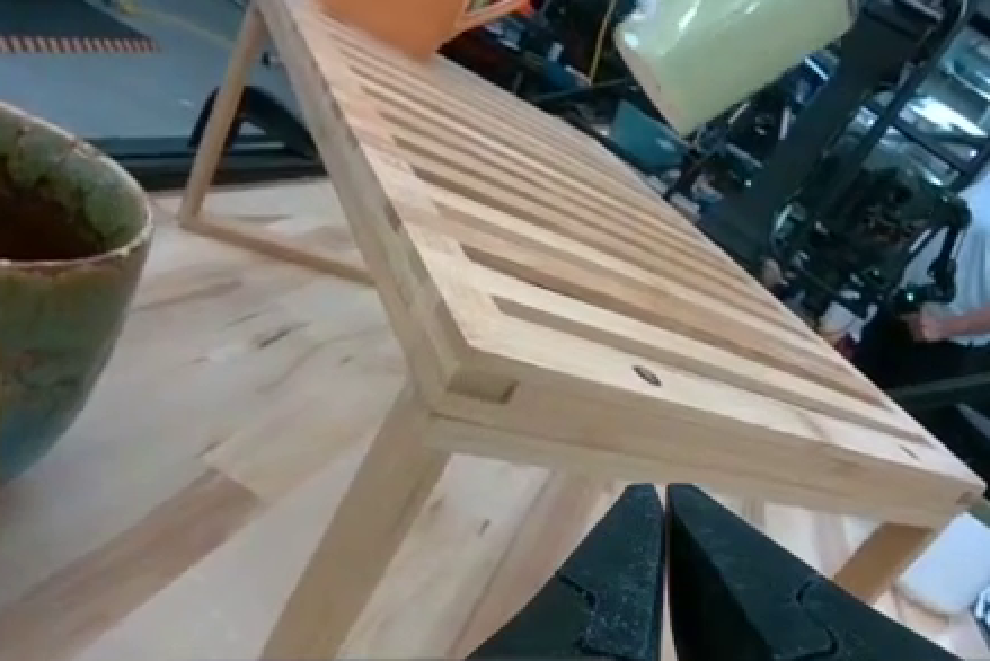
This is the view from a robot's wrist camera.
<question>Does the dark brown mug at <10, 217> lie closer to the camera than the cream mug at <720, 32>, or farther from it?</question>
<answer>closer</answer>
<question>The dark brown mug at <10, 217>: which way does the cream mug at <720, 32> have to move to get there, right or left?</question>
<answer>left</answer>
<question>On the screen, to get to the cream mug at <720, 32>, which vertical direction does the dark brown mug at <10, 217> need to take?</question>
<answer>up</answer>
